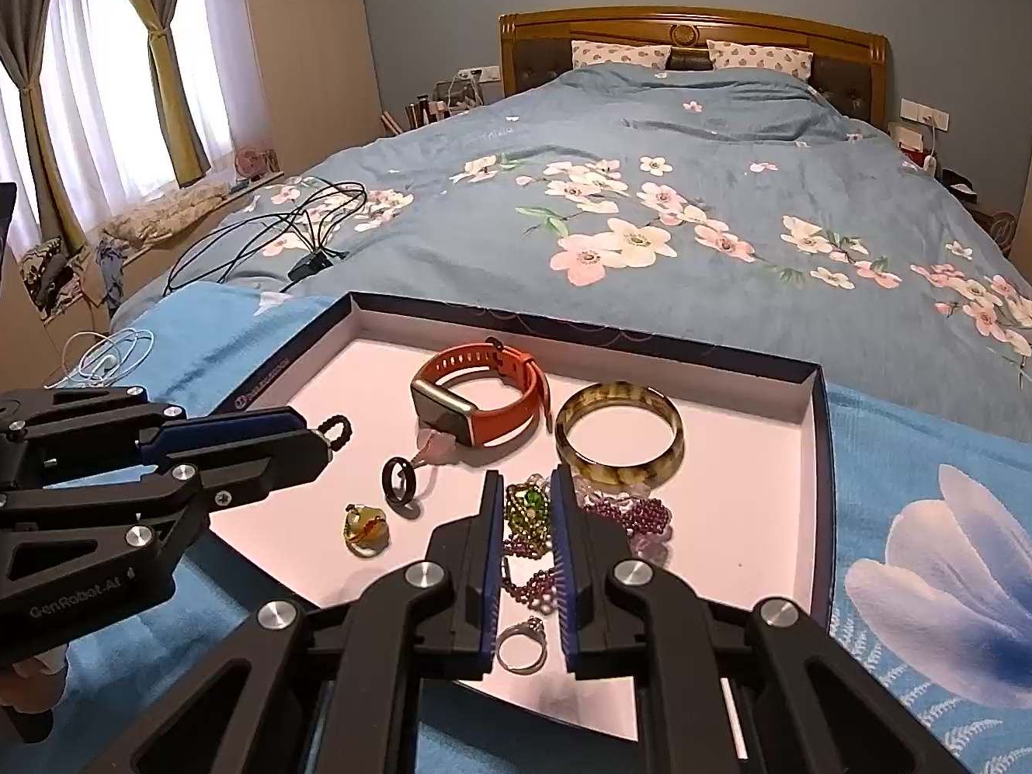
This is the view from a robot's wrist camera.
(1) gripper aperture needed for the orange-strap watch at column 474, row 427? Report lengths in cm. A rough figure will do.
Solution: 7 cm
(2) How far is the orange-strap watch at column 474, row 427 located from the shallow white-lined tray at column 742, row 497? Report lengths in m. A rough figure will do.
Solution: 0.13 m
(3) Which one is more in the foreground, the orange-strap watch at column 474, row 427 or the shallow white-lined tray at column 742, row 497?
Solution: the shallow white-lined tray
